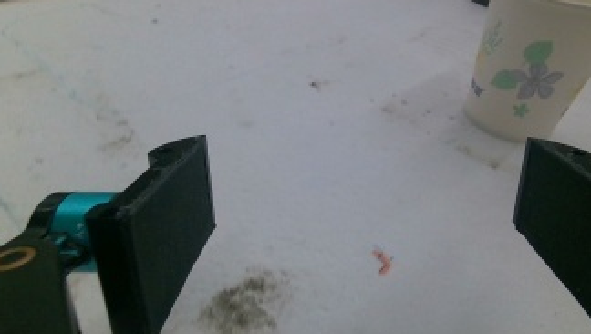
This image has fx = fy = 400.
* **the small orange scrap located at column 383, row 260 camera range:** 154 mm
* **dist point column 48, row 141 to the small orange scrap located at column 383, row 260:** 169 mm
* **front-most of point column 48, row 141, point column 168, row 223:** point column 168, row 223
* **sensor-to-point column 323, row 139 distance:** 212 mm
